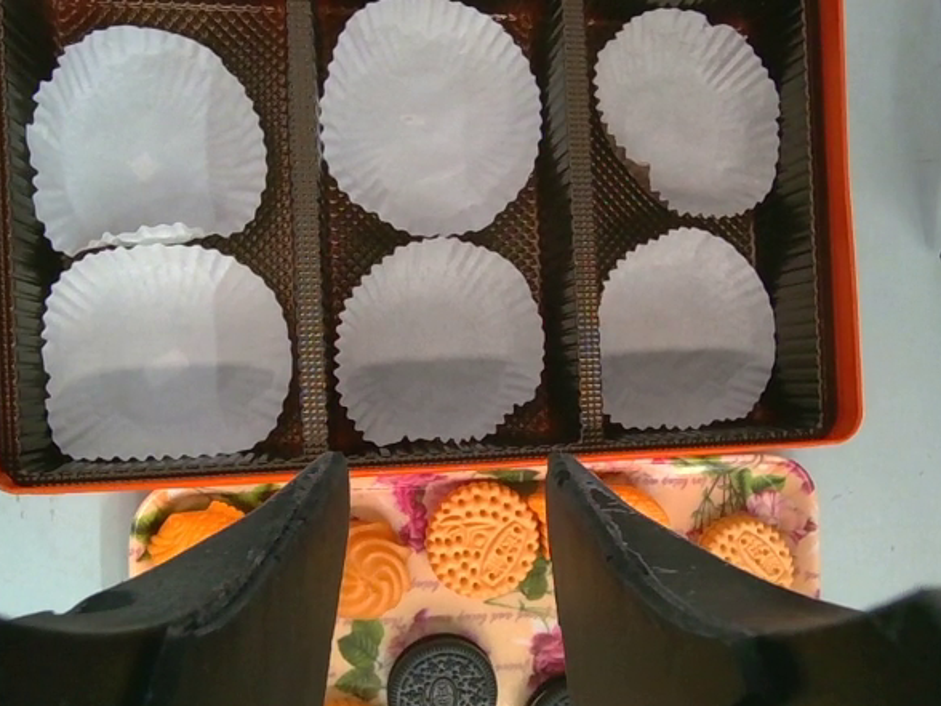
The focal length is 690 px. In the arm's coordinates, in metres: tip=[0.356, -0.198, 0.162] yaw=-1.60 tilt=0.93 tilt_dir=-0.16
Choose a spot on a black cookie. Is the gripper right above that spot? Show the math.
Black cookie: at (442, 679)
Going straight down, the gripper lands at: (397, 444)
Error right in the picture ≈ 0.020 m
Error up in the picture ≈ -0.098 m
Picture right, in the arm's axes = (cos(yaw), sin(yaw)) = (cos(-1.60), sin(-1.60)) = (-0.029, -1.000)
Picture up, in the arm's axes = (-sin(yaw), cos(yaw)) = (1.000, -0.029)
Move = error right × picture right + error up × picture up = 0.020 × (-0.029, -1.000) + (-0.098) × (1.000, -0.029) = (-0.099, -0.017) m
New position = tip + move = (0.356, -0.198) + (-0.099, -0.017) = (0.257, -0.215) m
Distance to move = √((-0.099)² + (-0.017)²) = 0.100 m
Lined up (within 0.02 m)? 0.100 ≥ 0.02, so no
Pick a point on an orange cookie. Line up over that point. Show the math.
Orange cookie: at (480, 529)
Going straight down, the gripper lands at: (397, 444)
Error right in the picture ≈ 0.037 m
Error up in the picture ≈ -0.037 m
Picture right, in the arm's axes = (cos(yaw), sin(yaw)) = (cos(-1.60), sin(-1.60)) = (-0.029, -1.000)
Picture up, in the arm's axes = (-sin(yaw), cos(yaw)) = (1.000, -0.029)
Move = error right × picture right + error up × picture up = 0.037 × (-0.029, -1.000) + (-0.037) × (1.000, -0.029) = (-0.038, -0.036) m
New position = tip + move = (0.356, -0.198) + (-0.038, -0.036) = (0.318, -0.234) m
Distance to move = √((-0.038)² + (-0.036)²) = 0.052 m
Lined up already (within 0.02 m)? 0.052 ≥ 0.02, so no
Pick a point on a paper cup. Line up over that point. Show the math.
Paper cup: at (146, 143)
Going straight down, the gripper lands at: (397, 444)
Error right in the picture ≈ -0.097 m
Error up in the picture ≈ 0.119 m
Picture right, in the arm's axes = (cos(yaw), sin(yaw)) = (cos(-1.60), sin(-1.60)) = (-0.029, -1.000)
Picture up, in the arm's axes = (-sin(yaw), cos(yaw)) = (1.000, -0.029)
Move = error right × picture right + error up × picture up = -0.097 × (-0.029, -1.000) + 0.119 × (1.000, -0.029) = (0.122, 0.094) m
New position = tip + move = (0.356, -0.198) + (0.122, 0.094) = (0.478, -0.104) m
Distance to move = √(0.122² + 0.094²) = 0.154 m
Lined up already (within 0.02 m)? 0.154 ≥ 0.02, so no
